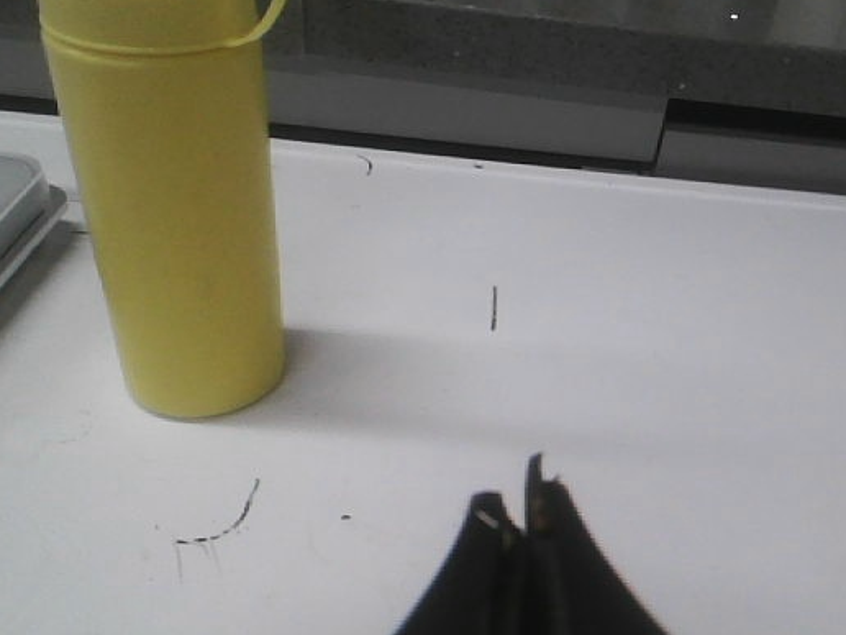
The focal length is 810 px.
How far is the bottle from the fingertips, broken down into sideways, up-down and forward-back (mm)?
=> 102 millimeters to the left, then 68 millimeters up, then 142 millimeters forward
